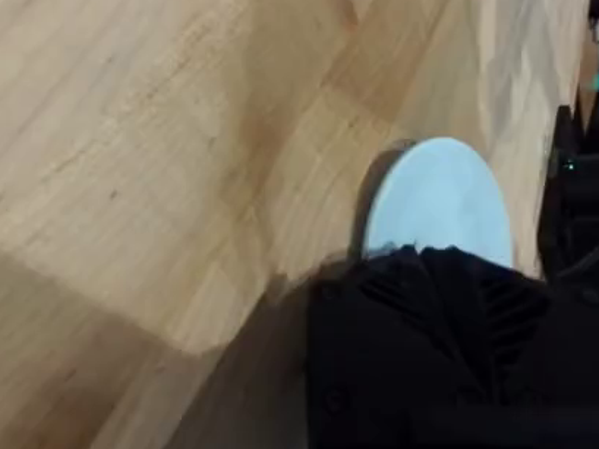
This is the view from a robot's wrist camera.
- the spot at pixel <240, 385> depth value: 0.148m
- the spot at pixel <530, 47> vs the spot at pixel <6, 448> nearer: the spot at pixel <6, 448>
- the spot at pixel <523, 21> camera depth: 0.449m
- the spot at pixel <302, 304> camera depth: 0.173m
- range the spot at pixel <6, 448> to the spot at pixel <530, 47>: 0.499m
